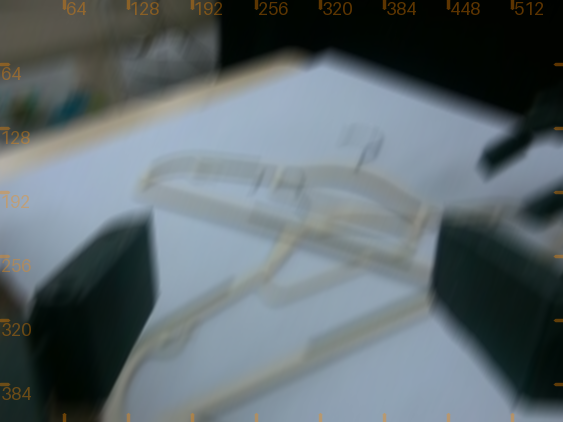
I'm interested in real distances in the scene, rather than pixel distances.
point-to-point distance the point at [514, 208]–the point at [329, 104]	10.6 in
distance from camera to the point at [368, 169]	17.0 in
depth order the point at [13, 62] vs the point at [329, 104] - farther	The point at [13, 62]
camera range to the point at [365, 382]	9.9 in
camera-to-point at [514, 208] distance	15.5 in
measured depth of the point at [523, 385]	2.8 in
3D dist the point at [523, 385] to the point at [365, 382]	7.7 in
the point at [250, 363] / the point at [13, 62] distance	60.9 in
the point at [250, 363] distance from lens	10.1 in
